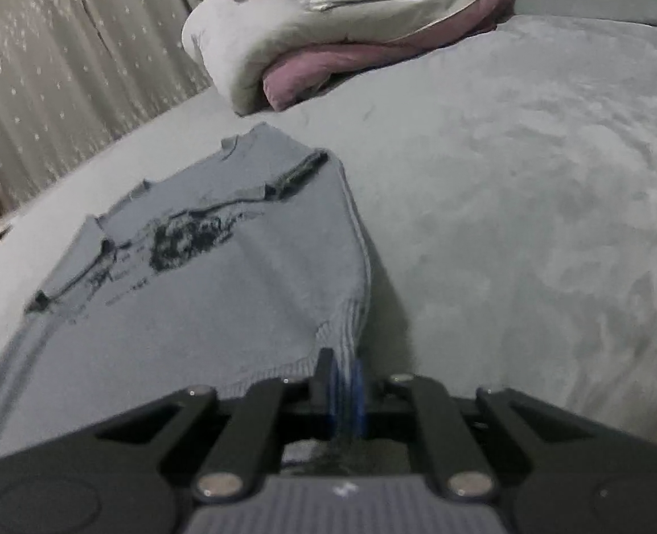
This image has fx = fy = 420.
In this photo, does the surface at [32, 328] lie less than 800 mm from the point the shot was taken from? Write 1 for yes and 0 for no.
1
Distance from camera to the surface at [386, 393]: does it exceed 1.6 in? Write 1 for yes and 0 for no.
1
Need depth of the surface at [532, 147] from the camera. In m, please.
0.292
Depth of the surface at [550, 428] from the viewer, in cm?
7.0
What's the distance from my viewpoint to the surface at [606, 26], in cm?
45.1
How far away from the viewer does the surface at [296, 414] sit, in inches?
3.5
